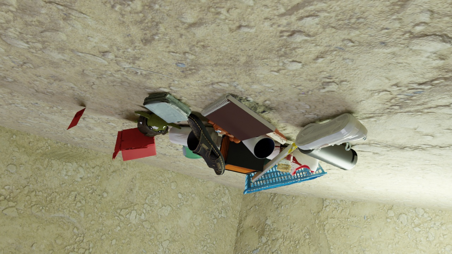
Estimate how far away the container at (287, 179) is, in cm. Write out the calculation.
Edges: (244, 183), (321, 167)
Physical span parallel to the image plane ≈ 36.4 cm
Apparent span = √((321 − 244)² + (183 − 167)²) = 79 px
Focal length ≈ 320 px
Depth = focal length × physical span / apparent span = 320 × 36.4 / 79 = 147.4 cm
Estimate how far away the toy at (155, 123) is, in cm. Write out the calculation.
Edges: (135, 111), (181, 128)
Physical span parallel to the image plane ≈ 18.6 cm
Apparent span = √((181 − 135)² + (128 − 111)²) = 49 px
Depth = focal length × physical span / apparent span = 320 × 18.6 / 49 = 121.5 cm
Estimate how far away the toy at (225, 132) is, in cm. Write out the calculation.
Edges: (208, 122), (239, 142)
Physical span parallel to the image plane ≈ 13.1 cm
Apparent span = √((239 − 208)² + (142 − 122)²) = 37 px
Depth = focal length × physical span / apparent span = 320 × 13.1 / 37 = 113.3 cm
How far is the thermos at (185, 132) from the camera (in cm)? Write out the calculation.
Edges: (168, 136), (222, 137)
Physical span parallel to the image plane ≈ 21.2 cm
Apparent span = √((222 − 168)² + (137 − 136)²) = 54 px
Depth = focal length × physical span / apparent span = 320 × 21.2 / 54 = 125.6 cm
